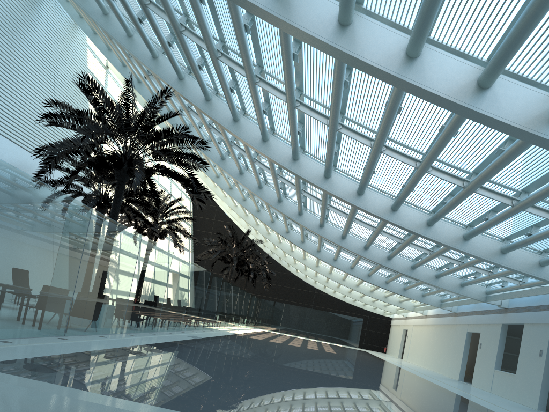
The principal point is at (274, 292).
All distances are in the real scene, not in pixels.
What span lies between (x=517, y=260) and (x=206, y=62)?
8976 millimetres

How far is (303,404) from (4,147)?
15.5m

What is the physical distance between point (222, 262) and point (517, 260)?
111 ft

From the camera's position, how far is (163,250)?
46.5ft

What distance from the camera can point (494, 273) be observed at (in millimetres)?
14408

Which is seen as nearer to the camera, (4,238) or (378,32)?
(378,32)

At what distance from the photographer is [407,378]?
17.1 meters

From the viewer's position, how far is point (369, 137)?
9.01 metres

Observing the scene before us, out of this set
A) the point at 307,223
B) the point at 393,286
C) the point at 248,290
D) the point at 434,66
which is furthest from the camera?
the point at 248,290

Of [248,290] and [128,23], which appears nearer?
[128,23]

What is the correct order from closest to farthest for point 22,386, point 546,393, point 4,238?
point 22,386 → point 4,238 → point 546,393

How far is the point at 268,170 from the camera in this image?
15.4 m

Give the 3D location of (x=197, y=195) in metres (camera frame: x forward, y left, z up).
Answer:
(12.79, 2.12, 2.67)

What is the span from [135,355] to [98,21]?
9718mm

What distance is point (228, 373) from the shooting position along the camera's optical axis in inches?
354

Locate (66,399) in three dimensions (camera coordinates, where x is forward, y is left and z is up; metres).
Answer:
(4.56, 2.03, -1.04)

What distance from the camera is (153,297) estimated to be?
14105mm

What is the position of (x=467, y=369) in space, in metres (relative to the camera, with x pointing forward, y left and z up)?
(32.81, -13.56, -5.39)

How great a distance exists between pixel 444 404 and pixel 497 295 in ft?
23.5

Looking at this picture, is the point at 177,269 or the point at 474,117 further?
the point at 177,269

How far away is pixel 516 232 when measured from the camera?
10993 mm

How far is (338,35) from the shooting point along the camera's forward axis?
5.93 meters

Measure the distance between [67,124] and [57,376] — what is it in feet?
32.6
